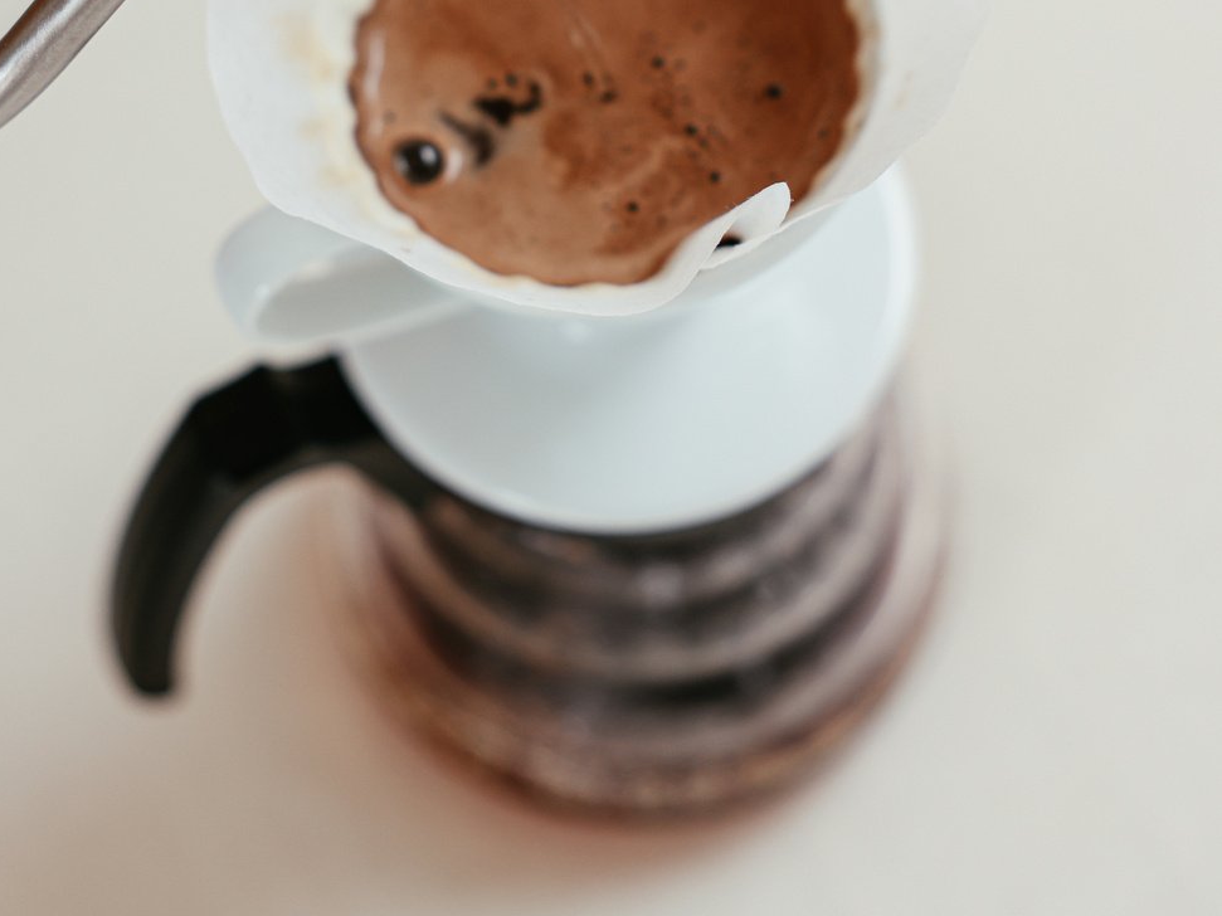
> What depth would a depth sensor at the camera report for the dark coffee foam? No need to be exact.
I'd say 58 centimetres.
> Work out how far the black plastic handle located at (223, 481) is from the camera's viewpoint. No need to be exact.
About 57 centimetres from the camera.
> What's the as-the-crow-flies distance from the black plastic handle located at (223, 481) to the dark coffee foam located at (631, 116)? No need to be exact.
11 centimetres
